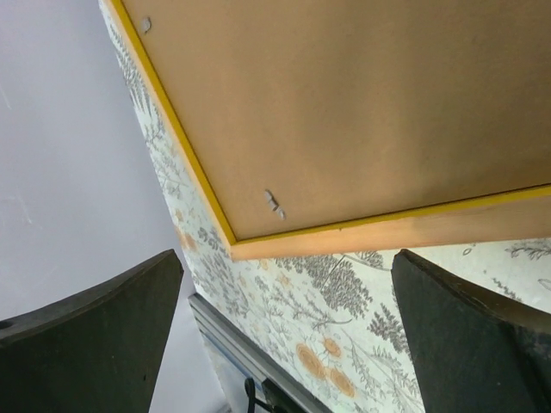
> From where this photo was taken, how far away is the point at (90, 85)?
452mm
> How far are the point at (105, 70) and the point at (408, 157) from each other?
420mm
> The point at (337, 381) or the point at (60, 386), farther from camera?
the point at (337, 381)
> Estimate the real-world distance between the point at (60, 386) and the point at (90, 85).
457mm
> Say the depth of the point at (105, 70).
457mm
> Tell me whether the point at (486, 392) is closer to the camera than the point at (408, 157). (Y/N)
Y
